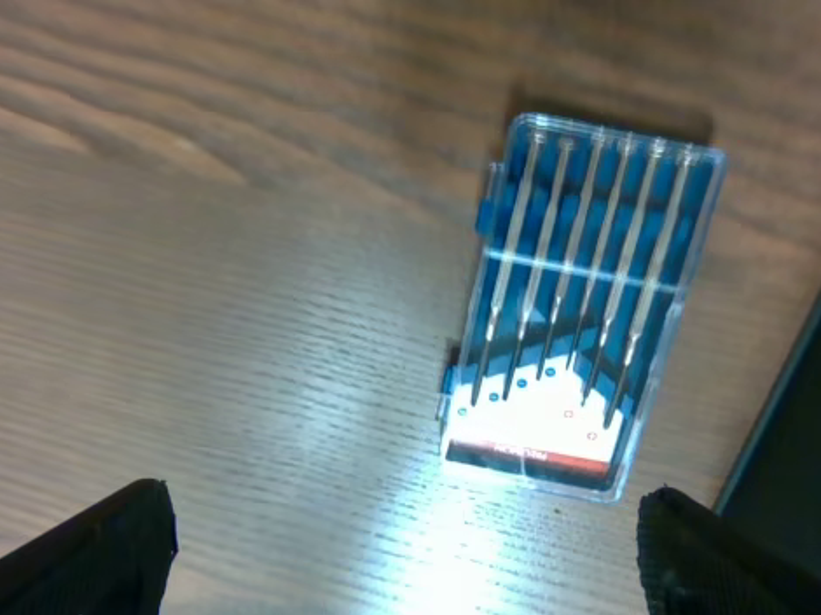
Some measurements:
How big is the sideways gap from the hand to the bit case located at (580, 306), and which way in centimetres? A rough figure will do. Return JSON. Use signs: + is left.
=> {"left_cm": -6}
Along the approach direction, how far is the bit case located at (580, 306) past the fingertips in centimetres? A rough figure will do. Return JSON.
=> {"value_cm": 11}
